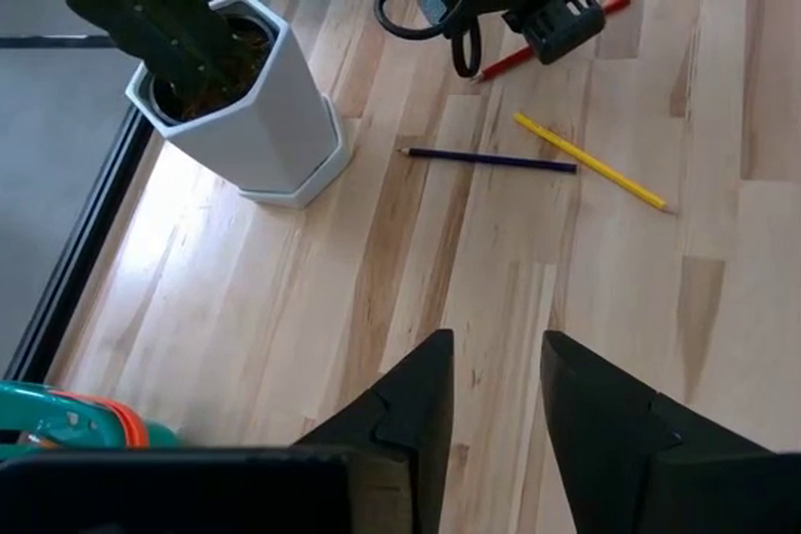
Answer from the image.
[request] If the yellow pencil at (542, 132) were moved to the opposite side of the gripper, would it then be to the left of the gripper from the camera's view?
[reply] yes
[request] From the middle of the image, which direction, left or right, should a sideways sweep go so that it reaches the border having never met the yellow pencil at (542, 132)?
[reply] left
